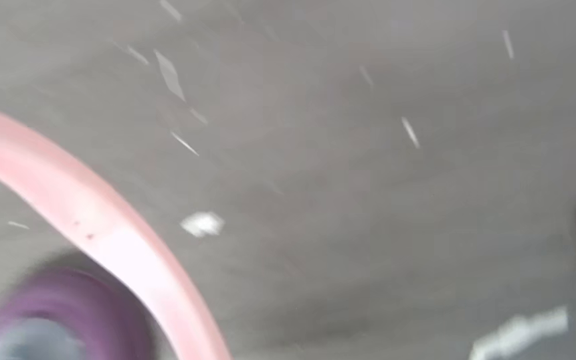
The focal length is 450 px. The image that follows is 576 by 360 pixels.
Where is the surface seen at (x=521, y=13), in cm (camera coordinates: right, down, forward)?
(7.6, -5.1, 16.0)

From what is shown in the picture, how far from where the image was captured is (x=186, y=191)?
16.6 centimetres

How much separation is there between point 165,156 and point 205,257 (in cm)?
3.9

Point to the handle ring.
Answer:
(106, 210)

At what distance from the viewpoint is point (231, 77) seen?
0.168 m

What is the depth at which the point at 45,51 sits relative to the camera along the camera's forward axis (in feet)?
0.580

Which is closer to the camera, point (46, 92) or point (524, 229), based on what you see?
point (524, 229)

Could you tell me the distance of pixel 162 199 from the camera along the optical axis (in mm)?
167

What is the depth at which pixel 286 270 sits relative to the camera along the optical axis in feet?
0.525

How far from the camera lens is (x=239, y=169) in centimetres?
16.5

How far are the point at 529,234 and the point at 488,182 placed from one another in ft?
0.064

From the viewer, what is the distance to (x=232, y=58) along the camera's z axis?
169mm

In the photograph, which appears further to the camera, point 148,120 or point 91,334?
point 148,120

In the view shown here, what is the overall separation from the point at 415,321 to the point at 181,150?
0.100 metres

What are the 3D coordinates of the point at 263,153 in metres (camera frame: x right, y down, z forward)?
(-0.010, -0.009, 0.164)

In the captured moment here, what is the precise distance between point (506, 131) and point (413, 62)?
0.120 ft

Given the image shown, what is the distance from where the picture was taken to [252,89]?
0.547ft
